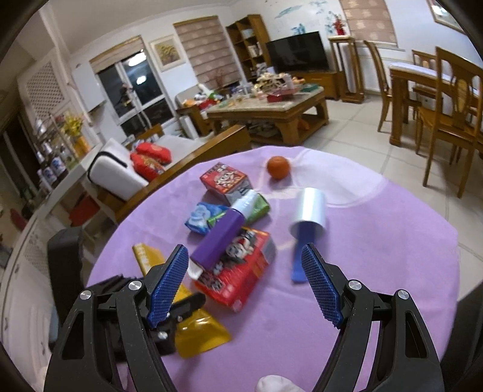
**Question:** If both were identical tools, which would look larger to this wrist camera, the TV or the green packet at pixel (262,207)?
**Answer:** The green packet.

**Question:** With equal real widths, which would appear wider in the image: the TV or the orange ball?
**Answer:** The orange ball.

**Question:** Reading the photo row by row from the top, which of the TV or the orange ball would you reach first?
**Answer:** The TV.

